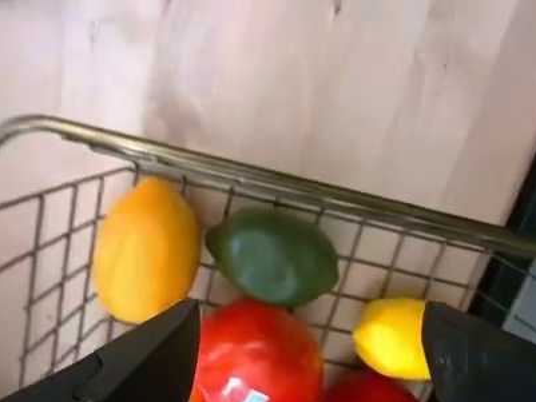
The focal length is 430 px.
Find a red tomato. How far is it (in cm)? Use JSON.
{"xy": [258, 374], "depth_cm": 22.9}
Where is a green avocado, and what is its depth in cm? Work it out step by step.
Pixel: (273, 253)
Endpoints: (206, 234), (337, 277)
Size in the image = √((337 − 206)² + (277 − 234)²) = 138 px
Physical size ≈ 7.5 cm
Depth = focal length × physical size / size in the image = 430 × 7.5 / 138 = 23.4 cm
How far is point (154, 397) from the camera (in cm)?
8.1
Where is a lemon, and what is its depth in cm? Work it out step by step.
Pixel: (389, 345)
Endpoints: (387, 300), (393, 377)
Size in the image = √((393 − 387)² + (377 − 300)²) = 77 px
Physical size ≈ 4.6 cm
Depth = focal length × physical size / size in the image = 430 × 4.6 / 77 = 25.7 cm
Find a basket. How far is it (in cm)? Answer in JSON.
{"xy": [419, 253], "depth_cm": 28.5}
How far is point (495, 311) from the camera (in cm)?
28.9
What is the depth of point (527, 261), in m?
0.280
